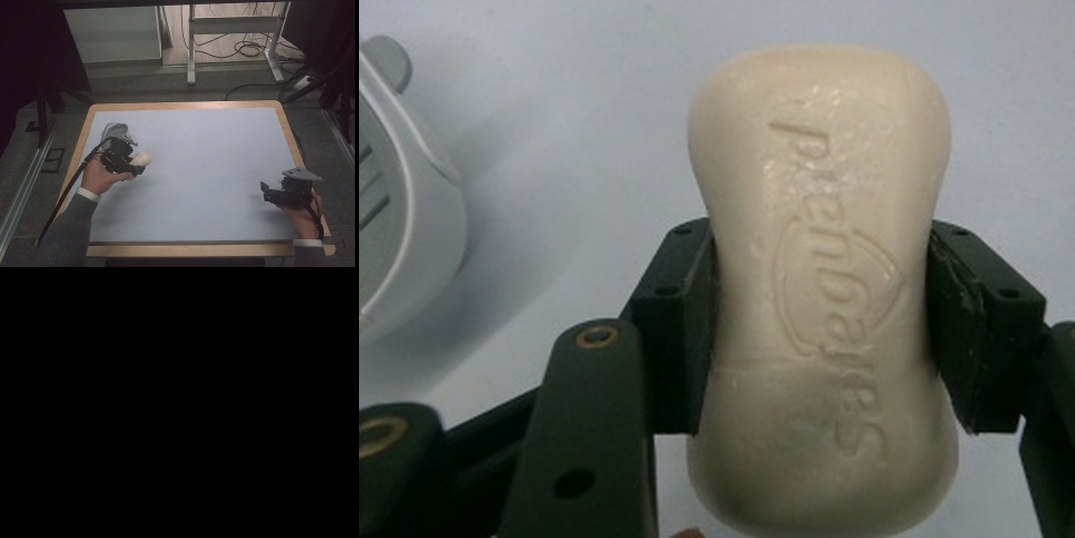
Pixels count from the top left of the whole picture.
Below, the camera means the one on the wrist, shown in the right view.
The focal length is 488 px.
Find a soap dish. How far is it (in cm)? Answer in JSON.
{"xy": [382, 225], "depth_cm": 14.6}
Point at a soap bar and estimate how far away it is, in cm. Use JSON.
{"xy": [822, 279], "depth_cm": 8.9}
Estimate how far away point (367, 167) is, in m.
0.15
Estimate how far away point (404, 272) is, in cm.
13.6
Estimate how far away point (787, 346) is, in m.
0.09
